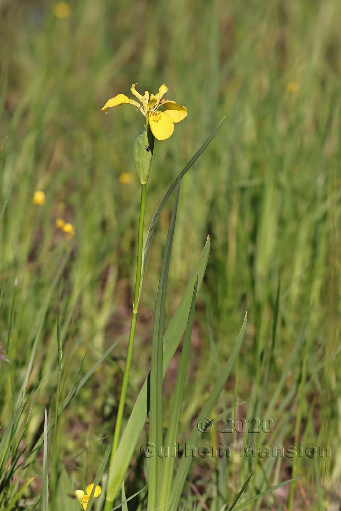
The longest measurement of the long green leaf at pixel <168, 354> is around 27.1 centimetres.
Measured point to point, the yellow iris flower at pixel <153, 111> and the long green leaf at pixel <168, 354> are 24.8 centimetres apart.
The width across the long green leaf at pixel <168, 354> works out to 1.7 centimetres.
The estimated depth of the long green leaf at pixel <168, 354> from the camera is 78.6 centimetres.
